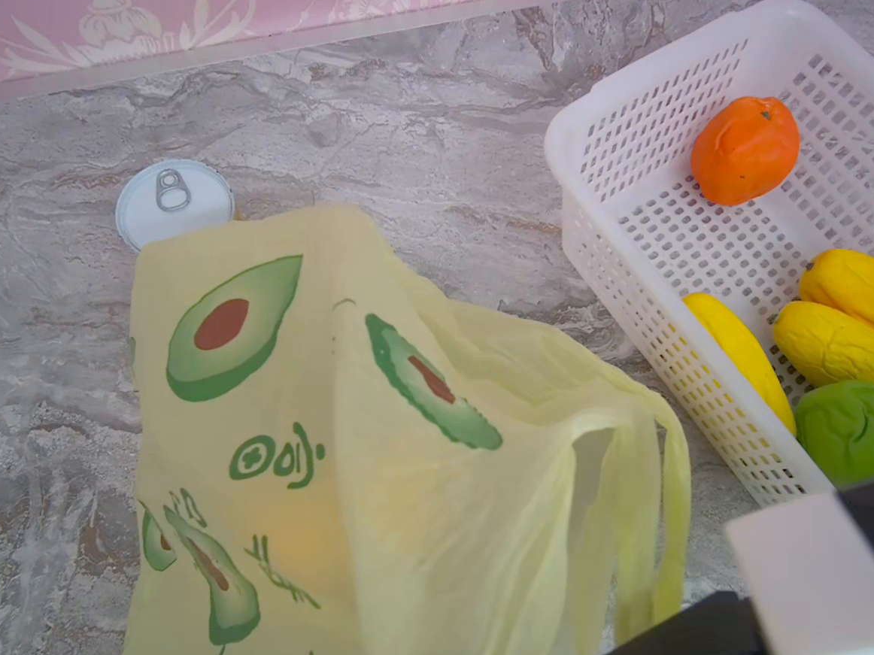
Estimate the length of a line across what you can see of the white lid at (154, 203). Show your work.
Physical size ≈ 7.3 cm
Edges: (116, 216), (225, 181)
Size in pixels = √((225 - 116)² + (216 - 181)²) = 114 px
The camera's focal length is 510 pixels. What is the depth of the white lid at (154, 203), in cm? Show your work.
Depth = focal length · physical size / size in pixels = 510 · 7.3 / 114 = 32.7 cm
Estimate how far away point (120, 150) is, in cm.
41.9
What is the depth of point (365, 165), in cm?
43.4
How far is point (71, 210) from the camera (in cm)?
39.8
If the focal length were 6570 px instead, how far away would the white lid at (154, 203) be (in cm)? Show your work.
Depth = focal length · physical size / size in pixels = 6570 · 7.3 / 114 = 420.7 cm
